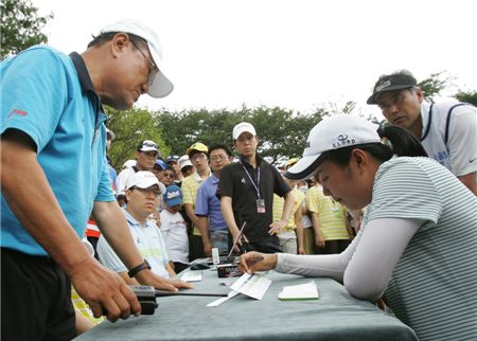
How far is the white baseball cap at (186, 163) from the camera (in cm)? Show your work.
Endpoints: (179, 168), (191, 163)
Real size: about 21.3 cm
Size in the image = sqrt((191 - 179)^2 + (168 - 163)^2) = 13 px
Focal length: about 430 px
Depth = focal length * real size / size in the image = 430 * 21.3 / 13 = 704.5 cm
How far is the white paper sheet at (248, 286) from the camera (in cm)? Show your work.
Endpoints: (234, 282), (266, 292)
Real size: about 12.4 cm
Size in the image = sqrt((266 - 234)^2 + (292 - 282)^2) = 34 px
Depth = focal length * real size / size in the image = 430 * 12.4 / 34 = 156.8 cm
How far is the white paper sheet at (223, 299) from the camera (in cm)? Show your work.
Endpoints: (208, 307), (237, 291)
Real size: about 11.1 cm
Size in the image = sqrt((237 - 208)^2 + (307 - 291)^2) = 33 px
Depth = focal length * real size / size in the image = 430 * 11.1 / 33 = 144.6 cm
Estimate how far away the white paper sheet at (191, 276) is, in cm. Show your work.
Endpoints: (181, 276), (202, 277)
Real size: about 11.1 cm
Size in the image = sqrt((202 - 181)^2 + (277 - 276)^2) = 21 px
Depth = focal length * real size / size in the image = 430 * 11.1 / 21 = 227.3 cm
